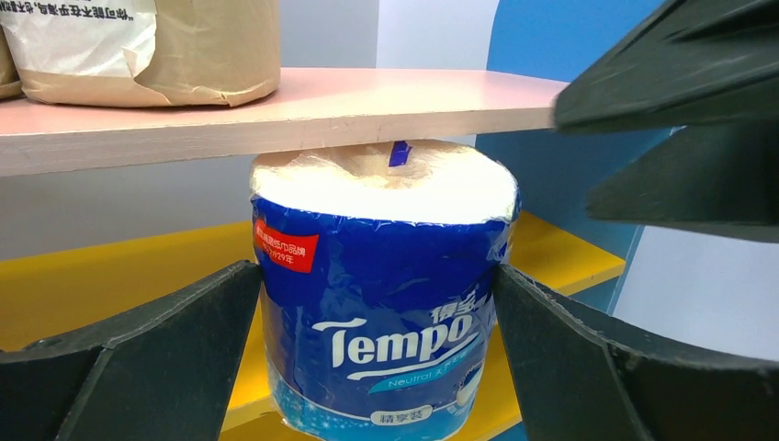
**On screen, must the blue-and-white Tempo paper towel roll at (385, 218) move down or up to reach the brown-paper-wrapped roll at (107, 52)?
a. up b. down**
a. up

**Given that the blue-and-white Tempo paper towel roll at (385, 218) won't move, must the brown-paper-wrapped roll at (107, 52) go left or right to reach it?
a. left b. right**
b. right

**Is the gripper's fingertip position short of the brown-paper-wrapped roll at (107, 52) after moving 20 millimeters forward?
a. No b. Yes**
b. Yes

